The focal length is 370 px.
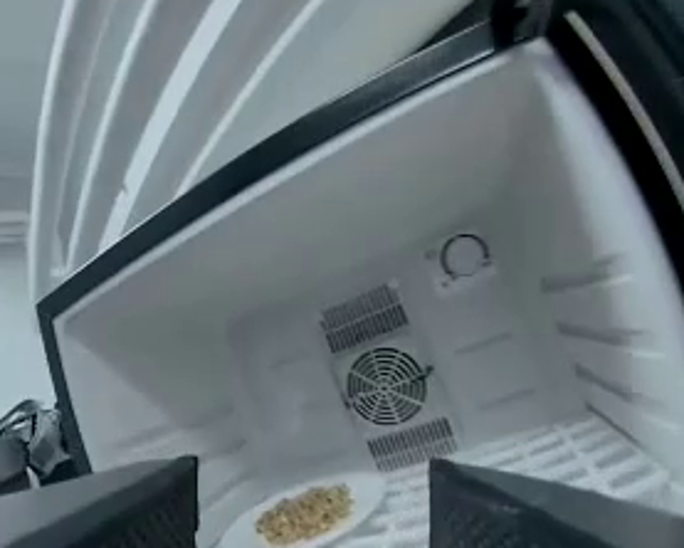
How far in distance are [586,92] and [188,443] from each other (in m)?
0.40

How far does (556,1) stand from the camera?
0.13 metres

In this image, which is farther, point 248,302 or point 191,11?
point 191,11

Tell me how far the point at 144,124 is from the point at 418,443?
119.5 cm

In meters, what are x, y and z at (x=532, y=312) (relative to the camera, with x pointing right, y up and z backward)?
(0.179, -0.035, -0.333)

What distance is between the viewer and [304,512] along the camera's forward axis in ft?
0.96

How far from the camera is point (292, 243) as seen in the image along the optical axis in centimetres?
27.6

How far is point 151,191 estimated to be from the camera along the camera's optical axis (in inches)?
58.31

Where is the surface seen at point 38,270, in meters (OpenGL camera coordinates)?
(-1.552, 0.025, -1.568)

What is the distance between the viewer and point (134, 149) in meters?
1.15

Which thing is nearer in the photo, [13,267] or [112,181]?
[112,181]

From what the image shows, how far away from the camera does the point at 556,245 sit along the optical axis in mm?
237

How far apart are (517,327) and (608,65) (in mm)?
258

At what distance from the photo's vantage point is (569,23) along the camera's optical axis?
0.14 metres

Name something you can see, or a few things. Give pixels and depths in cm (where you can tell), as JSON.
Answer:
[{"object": "round white plate", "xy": [304, 509], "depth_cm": 29.5}, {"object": "white wire shelf", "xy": [588, 457]}]

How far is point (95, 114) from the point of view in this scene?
3.316 ft

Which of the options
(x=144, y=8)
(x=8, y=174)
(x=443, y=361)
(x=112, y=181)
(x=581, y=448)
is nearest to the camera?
(x=581, y=448)

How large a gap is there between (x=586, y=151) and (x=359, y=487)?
1.075 feet
